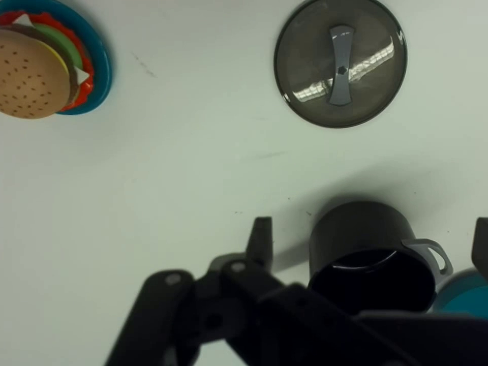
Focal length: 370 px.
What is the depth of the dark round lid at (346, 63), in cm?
31.6
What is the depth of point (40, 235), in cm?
41.6
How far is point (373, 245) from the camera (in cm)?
30.9
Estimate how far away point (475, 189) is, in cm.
37.9
